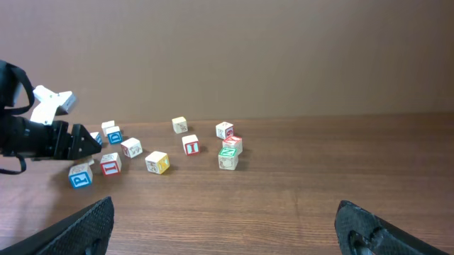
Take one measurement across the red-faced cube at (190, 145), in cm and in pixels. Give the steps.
Actual size: about 4.0 cm
Edge pixels: (189, 135), (192, 154)
Apparent size = sqrt((192 - 189)^2 + (154 - 135)^2) = 19 px
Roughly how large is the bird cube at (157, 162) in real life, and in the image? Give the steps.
Actual size: about 4.3 cm
Edge pixels: (145, 162), (169, 162)
Apparent size = 169 - 145 = 24 px
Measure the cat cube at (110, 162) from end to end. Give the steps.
Actual size: about 4.1 cm
Edge pixels: (108, 154), (113, 174)
Apparent size = sqrt((113 - 108)^2 + (174 - 154)^2) = 21 px
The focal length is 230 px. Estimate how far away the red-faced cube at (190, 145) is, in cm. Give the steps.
Depth = focal length * actual size / apparent size = 230 * 4.0 / 19 = 48.4 cm
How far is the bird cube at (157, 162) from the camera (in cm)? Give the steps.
Depth = focal length * actual size / apparent size = 230 * 4.3 / 24 = 41.2 cm
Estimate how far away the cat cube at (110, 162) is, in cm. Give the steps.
Depth = focal length * actual size / apparent size = 230 * 4.1 / 21 = 44.9 cm
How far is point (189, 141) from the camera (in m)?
0.476
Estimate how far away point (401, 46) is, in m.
0.519
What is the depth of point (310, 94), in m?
0.588
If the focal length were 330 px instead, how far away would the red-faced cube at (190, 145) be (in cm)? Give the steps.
Depth = focal length * actual size / apparent size = 330 * 4.0 / 19 = 69.5 cm
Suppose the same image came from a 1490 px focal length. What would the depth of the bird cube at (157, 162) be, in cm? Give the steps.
Depth = focal length * actual size / apparent size = 1490 * 4.3 / 24 = 267.0 cm
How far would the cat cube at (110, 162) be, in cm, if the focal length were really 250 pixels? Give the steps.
Depth = focal length * actual size / apparent size = 250 * 4.1 / 21 = 48.8 cm
